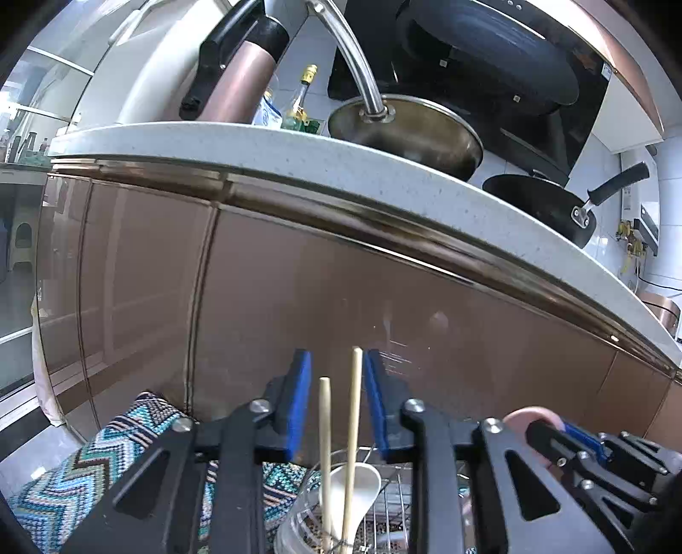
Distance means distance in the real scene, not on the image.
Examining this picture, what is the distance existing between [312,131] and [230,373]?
696 millimetres

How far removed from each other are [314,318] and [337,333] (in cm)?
2.4

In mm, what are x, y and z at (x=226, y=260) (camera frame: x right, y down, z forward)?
(-105, -25, 231)

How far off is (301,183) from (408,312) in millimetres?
145

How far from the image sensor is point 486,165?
704 mm

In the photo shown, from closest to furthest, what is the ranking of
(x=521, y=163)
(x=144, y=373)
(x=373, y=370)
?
1. (x=373, y=370)
2. (x=144, y=373)
3. (x=521, y=163)

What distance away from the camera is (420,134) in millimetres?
365

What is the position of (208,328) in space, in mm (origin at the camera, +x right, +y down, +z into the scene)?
(-134, 43, 245)

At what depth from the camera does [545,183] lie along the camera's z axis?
35.8 centimetres

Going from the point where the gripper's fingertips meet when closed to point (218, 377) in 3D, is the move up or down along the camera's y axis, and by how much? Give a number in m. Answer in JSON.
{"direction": "down", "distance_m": 0.064}

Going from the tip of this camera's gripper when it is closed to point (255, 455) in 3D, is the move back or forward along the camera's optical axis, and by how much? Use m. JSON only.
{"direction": "back", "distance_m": 0.073}

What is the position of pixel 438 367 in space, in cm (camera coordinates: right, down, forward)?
(9.7, 7.8, 23.1)

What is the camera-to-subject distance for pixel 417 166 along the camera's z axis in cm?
19.7

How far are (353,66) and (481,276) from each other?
321 millimetres

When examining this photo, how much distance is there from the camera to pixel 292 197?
216 millimetres

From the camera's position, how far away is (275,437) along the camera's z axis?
2.60 inches

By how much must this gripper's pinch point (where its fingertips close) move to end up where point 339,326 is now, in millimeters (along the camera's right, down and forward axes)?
(2, 1, 101)

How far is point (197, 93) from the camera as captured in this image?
238mm

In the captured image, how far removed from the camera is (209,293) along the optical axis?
0.783 feet

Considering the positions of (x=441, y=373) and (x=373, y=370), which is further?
(x=441, y=373)

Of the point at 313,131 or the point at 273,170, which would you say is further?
the point at 313,131

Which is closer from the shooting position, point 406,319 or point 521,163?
point 406,319

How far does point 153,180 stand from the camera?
0.23 m

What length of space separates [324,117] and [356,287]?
0.75 meters

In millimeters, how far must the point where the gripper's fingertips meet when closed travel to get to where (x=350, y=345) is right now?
106

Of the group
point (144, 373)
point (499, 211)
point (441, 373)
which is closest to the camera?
point (499, 211)

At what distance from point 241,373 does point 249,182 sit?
19.1 centimetres
